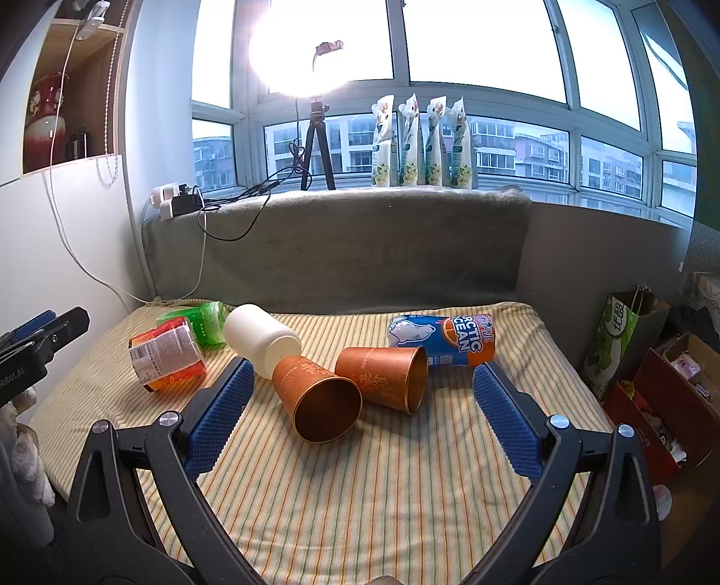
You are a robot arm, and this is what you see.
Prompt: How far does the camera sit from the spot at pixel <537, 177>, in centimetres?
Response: About 109.1 cm.

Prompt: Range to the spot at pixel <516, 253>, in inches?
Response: About 18.0 in.

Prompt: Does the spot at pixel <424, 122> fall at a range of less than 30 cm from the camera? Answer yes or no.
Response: No.

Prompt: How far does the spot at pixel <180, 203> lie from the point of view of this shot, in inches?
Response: About 19.5 in.

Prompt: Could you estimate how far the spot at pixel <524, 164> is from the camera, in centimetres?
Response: About 108.5 cm.

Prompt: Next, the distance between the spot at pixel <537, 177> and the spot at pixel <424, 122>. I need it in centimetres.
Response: About 90.4 cm.

